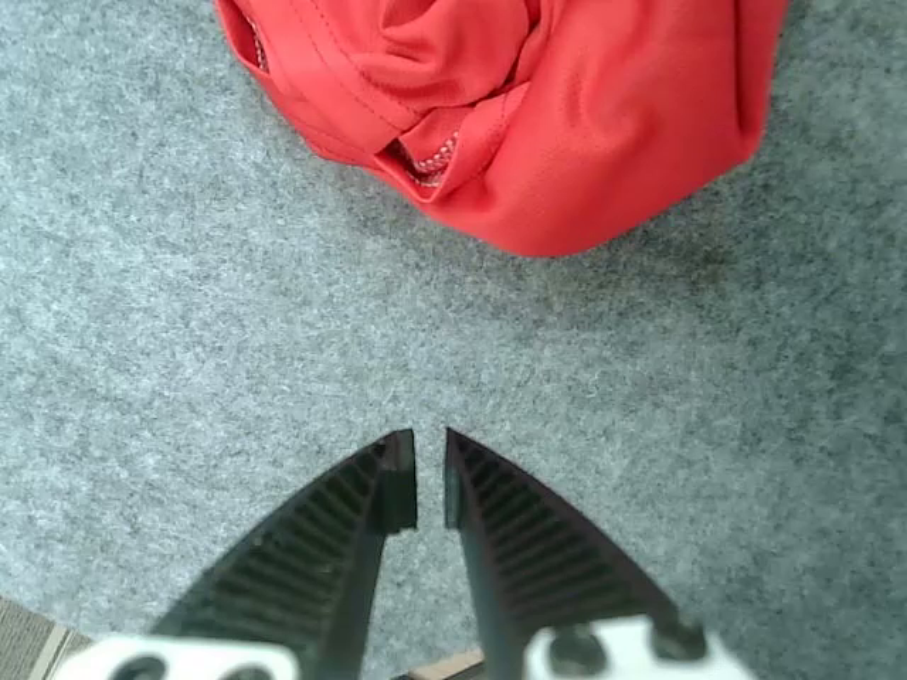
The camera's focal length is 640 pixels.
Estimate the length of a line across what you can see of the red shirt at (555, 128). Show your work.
Physical size ~ 12.4 cm
Edges: (295, 128), (761, 128)
Apparent size = 761 - 295 = 466 px
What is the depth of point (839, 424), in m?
0.219
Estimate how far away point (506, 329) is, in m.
0.215
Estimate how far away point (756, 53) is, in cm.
14.0
